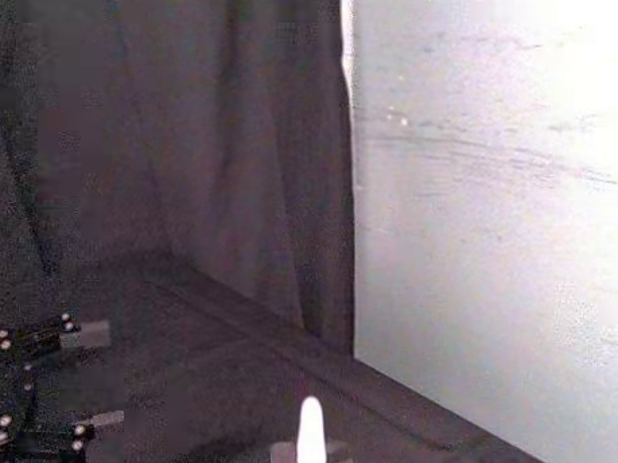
Distance to the point at column 459, row 23 exceeds distance to the point at column 112, row 335 by how much? Roughly is fine. Tell me briefly.

Estimated 9 cm.

please estimate depth for the point at column 384, row 210
Roughly is fine. Answer in a sentence.

It's roughly 85 cm from the lens.

What is the true 3D distance from the point at column 610, row 197 to the point at column 459, row 23? Roughly is fine. Tell me briefly.

Roughly 28 cm.

How far back from the lens is the point at column 440, row 174? Roughly is fine. Tell me briefly.

Depth: 76 cm.

